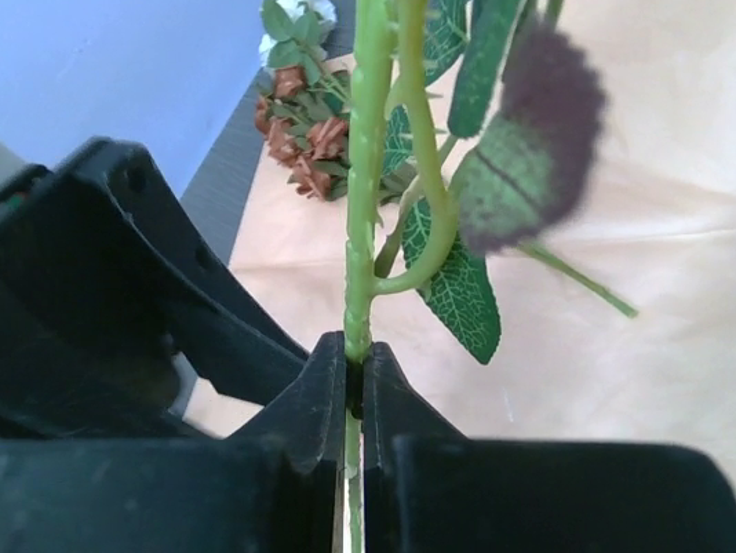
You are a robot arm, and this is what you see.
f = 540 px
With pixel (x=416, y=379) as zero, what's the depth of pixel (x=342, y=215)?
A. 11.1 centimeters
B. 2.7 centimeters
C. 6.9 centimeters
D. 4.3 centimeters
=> A
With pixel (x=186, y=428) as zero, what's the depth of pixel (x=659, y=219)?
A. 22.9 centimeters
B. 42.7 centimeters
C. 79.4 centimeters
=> A
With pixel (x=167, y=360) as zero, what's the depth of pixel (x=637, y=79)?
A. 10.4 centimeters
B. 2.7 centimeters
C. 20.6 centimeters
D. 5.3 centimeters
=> C
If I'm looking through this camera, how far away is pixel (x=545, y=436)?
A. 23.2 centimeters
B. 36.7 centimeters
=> B
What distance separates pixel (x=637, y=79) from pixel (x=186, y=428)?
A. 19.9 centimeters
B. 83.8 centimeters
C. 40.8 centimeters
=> C
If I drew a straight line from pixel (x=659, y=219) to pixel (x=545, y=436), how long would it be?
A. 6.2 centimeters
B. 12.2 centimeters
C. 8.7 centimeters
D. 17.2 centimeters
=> D
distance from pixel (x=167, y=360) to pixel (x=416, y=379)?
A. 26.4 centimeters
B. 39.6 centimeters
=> A
